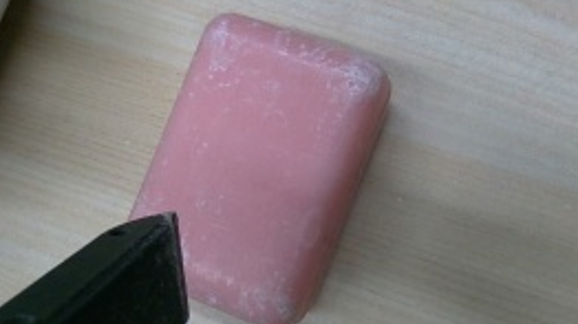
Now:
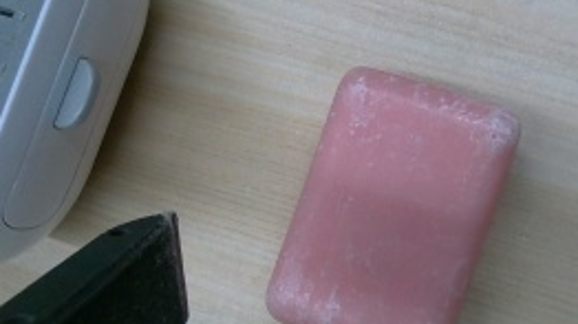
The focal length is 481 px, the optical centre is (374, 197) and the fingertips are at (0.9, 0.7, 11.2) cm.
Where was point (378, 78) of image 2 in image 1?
[241, 23]
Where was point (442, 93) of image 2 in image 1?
[304, 40]
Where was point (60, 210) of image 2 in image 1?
out of view
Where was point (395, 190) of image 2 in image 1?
[250, 137]
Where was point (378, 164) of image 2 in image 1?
[234, 109]
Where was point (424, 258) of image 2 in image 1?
[275, 207]
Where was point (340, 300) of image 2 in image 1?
[189, 248]
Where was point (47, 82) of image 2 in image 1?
out of view
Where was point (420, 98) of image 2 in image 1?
[280, 44]
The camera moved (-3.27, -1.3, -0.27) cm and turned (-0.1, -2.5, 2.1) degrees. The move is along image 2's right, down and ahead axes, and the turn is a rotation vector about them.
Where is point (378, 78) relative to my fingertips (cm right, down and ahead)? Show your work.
Same point in image 1: (241, 23)
Lens distortion: small
With the camera's turn undone = (241, 23) rotated by (0.1, 2.5, -2.1) degrees = (257, 29)
Parallax in x = 257 - 378 = -121 px
Pixels from centre = 257 - 374 = -117 px
Depth = (focal length × move right - pixels from centre × move ahead) / parallax = (481 × (-3.27) - (-117) × (-0.27)) / (-121) = (-1572.87 - 31.59) / (-121) = -1604.46 / (-121) = 13.3 cm
Right of the camera = (x - centre x) × depth / focal length = (378 - 374) × 13.3 / 481 = 0.1 cm
Down from the camera = (y - centre y) × depth / focal length = (78 - 197) × 13.3 / 481 = -3.3 cm
Offset = (right, down, depth) - fingertips = (0.1, -3.3, 13.3) - (0.9, 0.7, 11.2) = (-0.8, -4.0, 2.1) cm
Between the fingers? no
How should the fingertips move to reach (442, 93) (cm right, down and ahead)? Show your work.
Same point in image 1: (304, 40)
Lens distortion: small
With the camera's turn undone = (304, 40) rotated by (0.1, 2.5, -2.1) degrees = (320, 42)
Parallax in x = 320 - 442 = -122 px
Pixels from centre = 320 - 374 = -54 px
Depth = (focal length × move right - pixels from centre × move ahead) / parallax = (481 × (-3.27) - (-54) × (-0.27)) / (-122) = (-1572.87 - 14.58) / (-122) = -1587.45 / (-122) = 13.0 cm
Right of the camera = (x - centre x) × depth / focal length = (442 - 374) × 13.0 / 481 = 1.8 cm
Down from the camera = (y - centre y) × depth / focal length = (93 - 197) × 13.0 / 481 = -2.8 cm
Offset = (right, down, depth) - fingertips = (1.8, -2.8, 13.0) - (0.9, 0.7, 11.2) = (0.9, -3.5, 1.8) cm
Between the fingers? no
